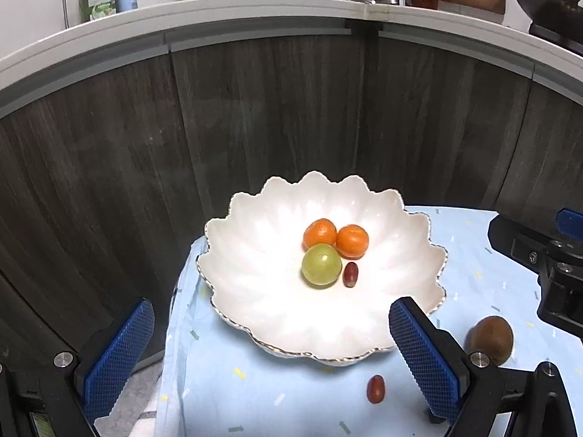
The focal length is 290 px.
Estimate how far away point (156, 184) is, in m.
0.446
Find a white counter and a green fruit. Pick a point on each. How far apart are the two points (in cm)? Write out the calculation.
White counter: pixel (227, 10), depth ≈ 34.1 cm
Green fruit: pixel (321, 266), depth ≈ 31.8 cm
Difference in the image plane ≈ 37.8 cm
Depth difference = 34.1 - 31.8 = 2.3 cm
Distance = sqrt(difference in the image plane^2 + depth difference^2) = sqrt(37.8^2 + 2.3^2) = 37.9 cm
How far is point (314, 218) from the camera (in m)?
0.419
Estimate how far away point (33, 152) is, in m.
0.292
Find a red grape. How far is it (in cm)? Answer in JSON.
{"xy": [350, 275], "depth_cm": 33.4}
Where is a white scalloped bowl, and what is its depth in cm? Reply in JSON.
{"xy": [396, 273], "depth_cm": 34.0}
